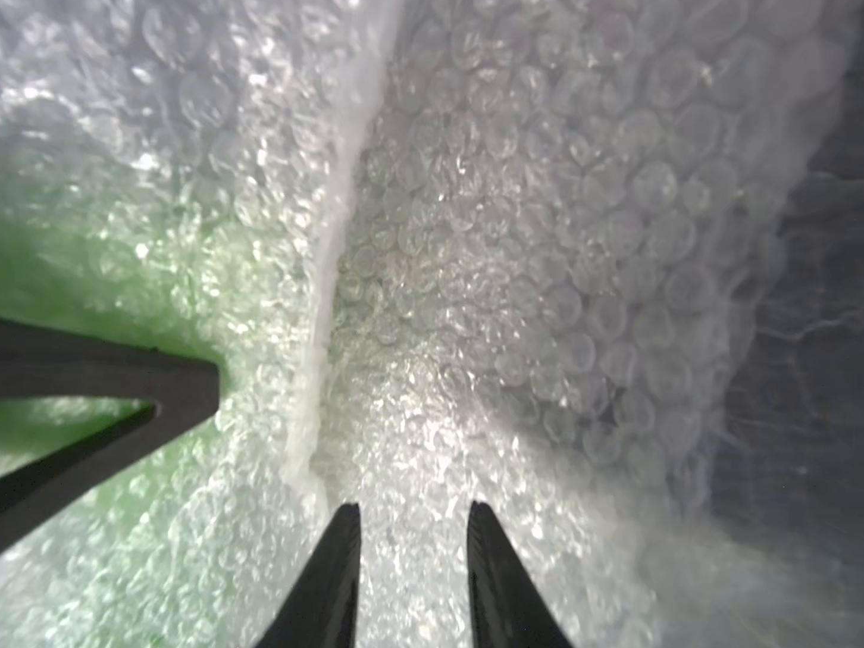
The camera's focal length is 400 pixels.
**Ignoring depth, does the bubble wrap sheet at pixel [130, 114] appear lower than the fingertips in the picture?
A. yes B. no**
B

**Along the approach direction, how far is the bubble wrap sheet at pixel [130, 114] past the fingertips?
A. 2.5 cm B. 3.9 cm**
A

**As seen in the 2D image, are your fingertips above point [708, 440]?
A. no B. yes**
A

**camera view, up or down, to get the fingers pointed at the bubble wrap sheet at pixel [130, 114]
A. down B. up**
B

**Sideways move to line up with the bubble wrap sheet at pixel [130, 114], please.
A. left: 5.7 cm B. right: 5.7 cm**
A

